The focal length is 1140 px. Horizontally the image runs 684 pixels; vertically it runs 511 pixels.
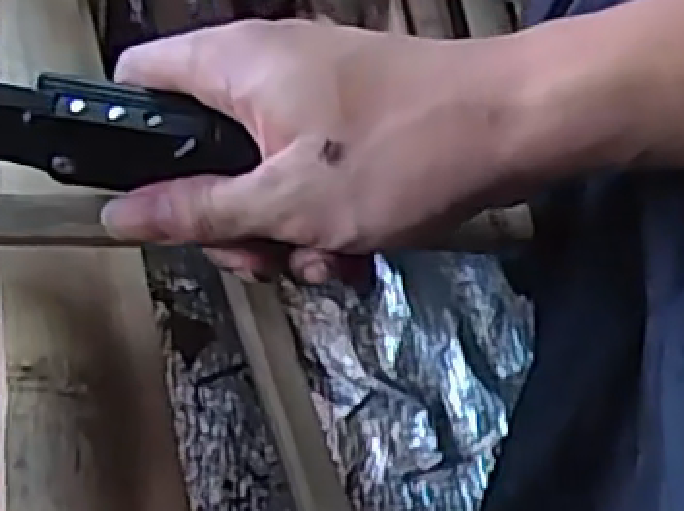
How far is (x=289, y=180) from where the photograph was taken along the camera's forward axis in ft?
1.03

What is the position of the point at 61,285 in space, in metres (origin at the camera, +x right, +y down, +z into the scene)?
(-0.086, 0.009, 0.347)

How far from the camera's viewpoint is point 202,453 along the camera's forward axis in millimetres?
452

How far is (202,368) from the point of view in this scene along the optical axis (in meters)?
0.48

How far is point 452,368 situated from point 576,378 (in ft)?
0.39

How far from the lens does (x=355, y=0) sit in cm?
51.6

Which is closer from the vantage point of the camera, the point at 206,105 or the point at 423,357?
the point at 206,105

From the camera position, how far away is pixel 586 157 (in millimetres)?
305

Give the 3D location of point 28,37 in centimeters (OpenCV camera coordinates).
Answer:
(-11.6, -8.1, 41.9)

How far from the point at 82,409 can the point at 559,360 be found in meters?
0.15

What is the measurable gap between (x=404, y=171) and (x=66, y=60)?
0.17m

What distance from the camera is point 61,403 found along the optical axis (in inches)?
12.29

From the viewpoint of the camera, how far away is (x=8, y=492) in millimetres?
290

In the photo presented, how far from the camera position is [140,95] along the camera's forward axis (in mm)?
341

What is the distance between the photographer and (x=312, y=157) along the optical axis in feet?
1.02

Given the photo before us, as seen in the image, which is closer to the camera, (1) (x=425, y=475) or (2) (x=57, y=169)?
(2) (x=57, y=169)

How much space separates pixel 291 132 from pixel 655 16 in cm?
10.0

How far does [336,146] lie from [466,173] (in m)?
0.04

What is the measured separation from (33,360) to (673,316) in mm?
174

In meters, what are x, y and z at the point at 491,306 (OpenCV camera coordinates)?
(0.064, 0.022, 0.498)

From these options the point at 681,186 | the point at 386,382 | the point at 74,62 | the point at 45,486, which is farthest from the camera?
the point at 386,382

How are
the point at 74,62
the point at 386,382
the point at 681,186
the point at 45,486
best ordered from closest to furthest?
the point at 45,486, the point at 681,186, the point at 74,62, the point at 386,382

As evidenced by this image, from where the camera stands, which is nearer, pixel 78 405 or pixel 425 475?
pixel 78 405
